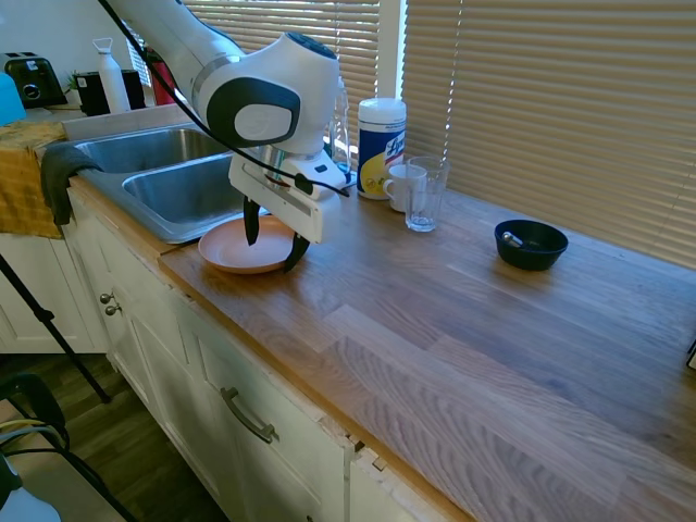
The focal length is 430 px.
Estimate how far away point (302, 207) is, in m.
0.61
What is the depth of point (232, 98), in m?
0.45
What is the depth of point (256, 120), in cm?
47.8
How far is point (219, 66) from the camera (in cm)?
46.5
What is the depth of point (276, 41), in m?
0.49
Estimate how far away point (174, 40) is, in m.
0.50
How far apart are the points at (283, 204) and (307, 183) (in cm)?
8.0
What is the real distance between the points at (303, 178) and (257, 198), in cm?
12.6
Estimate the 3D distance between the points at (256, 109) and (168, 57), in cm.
14.3
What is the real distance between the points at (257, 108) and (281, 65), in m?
0.06
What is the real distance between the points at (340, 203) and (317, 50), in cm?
19.9
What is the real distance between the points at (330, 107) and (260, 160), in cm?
12.3
